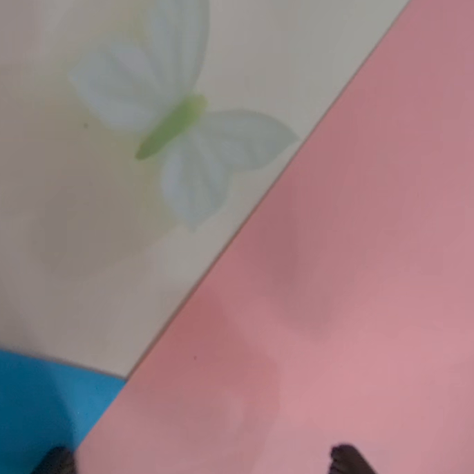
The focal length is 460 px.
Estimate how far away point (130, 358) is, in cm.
9.9
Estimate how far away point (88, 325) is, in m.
0.093
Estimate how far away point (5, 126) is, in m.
0.079
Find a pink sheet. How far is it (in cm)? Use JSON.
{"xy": [426, 312], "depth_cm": 13.3}
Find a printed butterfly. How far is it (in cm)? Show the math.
Location: (132, 81)
Edges: (146, 36), (254, 169)
Span in pixels = sqrt((254 - 146)^2 + (169 - 36)^2) = 171 px
Physical span ≈ 3.3 cm
Distance = focal length * physical span / span in pixels = 460 * 3.3 / 171 = 8.9 cm
